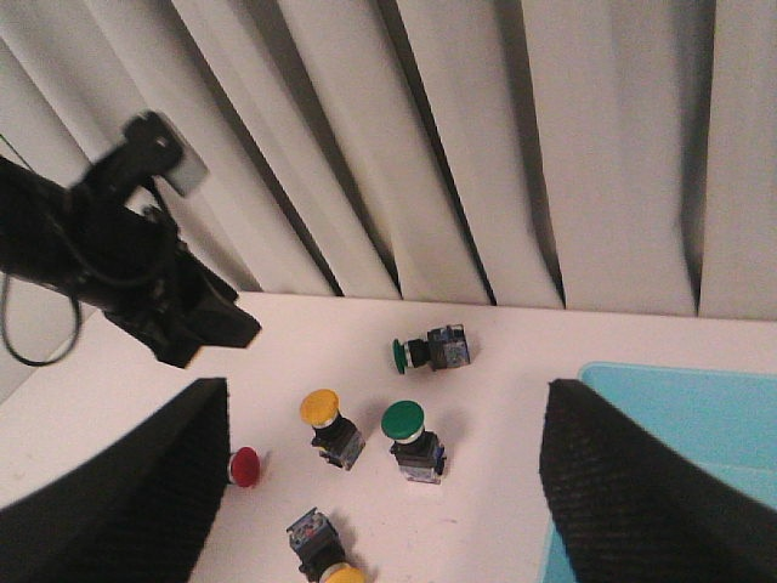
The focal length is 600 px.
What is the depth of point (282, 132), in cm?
59.7
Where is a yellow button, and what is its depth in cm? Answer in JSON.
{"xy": [319, 406], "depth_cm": 54.5}
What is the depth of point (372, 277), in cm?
73.5
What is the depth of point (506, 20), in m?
0.467
